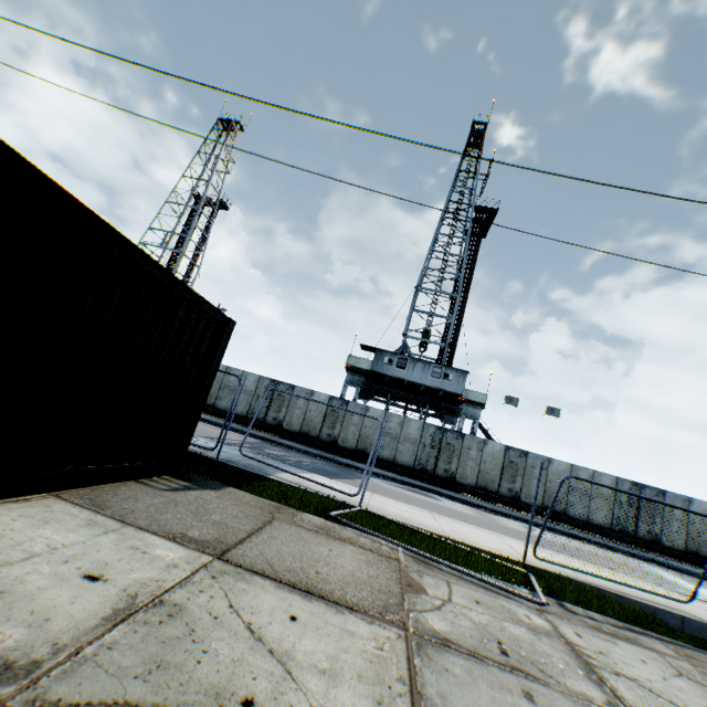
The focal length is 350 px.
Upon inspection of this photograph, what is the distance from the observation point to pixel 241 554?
3898 millimetres

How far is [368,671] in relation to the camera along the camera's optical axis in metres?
2.58

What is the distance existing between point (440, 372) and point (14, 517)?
24653 millimetres

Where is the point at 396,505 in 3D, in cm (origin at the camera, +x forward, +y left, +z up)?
(1002, -121, -431)

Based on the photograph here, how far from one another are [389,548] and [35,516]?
4.61 meters

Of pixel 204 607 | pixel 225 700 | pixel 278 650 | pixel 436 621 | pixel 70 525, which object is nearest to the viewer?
pixel 225 700

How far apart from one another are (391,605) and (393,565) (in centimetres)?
134

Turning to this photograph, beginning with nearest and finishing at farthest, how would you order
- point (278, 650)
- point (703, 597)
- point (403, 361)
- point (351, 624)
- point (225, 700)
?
point (225, 700), point (278, 650), point (351, 624), point (703, 597), point (403, 361)

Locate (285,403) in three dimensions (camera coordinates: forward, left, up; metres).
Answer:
(22.81, 4.38, -3.24)

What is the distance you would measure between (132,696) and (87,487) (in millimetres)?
3467

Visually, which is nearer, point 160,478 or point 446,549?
point 160,478

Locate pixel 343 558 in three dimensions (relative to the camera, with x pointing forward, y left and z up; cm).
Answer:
(468, 14, -271)

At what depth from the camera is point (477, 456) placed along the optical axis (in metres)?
20.9

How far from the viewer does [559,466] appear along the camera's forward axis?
66.9 feet

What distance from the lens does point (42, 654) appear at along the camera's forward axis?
1.92 m

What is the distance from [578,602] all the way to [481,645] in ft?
13.0

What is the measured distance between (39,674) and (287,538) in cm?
321

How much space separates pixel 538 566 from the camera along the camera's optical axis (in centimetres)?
770

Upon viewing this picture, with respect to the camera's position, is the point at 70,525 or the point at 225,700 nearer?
the point at 225,700

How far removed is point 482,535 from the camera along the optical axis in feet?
30.8

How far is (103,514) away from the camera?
386 cm

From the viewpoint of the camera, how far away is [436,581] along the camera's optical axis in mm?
4859

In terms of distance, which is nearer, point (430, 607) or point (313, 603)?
point (313, 603)
